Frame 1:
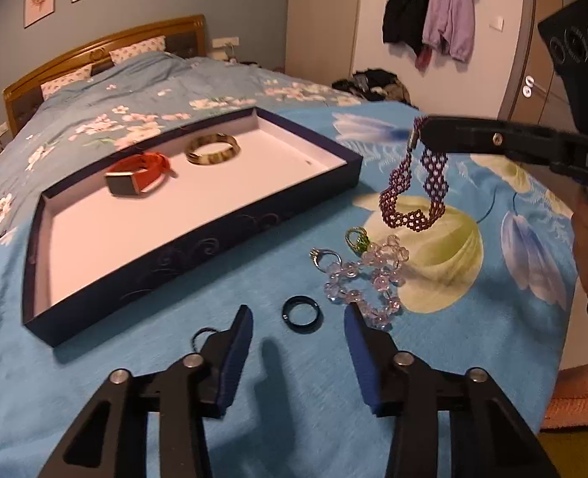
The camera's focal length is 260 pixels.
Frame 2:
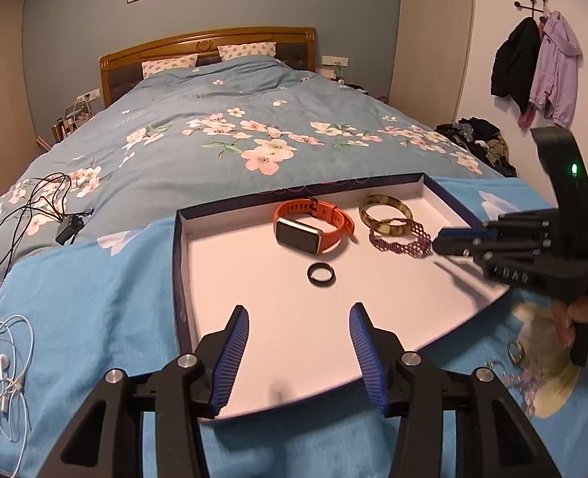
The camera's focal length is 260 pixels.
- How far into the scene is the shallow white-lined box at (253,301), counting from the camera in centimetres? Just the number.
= 19.1
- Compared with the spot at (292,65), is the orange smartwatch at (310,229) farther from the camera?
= No.
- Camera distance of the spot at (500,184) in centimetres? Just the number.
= 37.6
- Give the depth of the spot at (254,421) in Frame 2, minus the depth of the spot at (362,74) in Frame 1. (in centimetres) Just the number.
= -131.5
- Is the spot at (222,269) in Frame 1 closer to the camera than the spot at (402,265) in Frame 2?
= Yes.
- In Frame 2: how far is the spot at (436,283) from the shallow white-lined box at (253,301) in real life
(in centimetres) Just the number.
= 15.9
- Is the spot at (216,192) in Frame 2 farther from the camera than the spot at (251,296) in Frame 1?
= Yes.
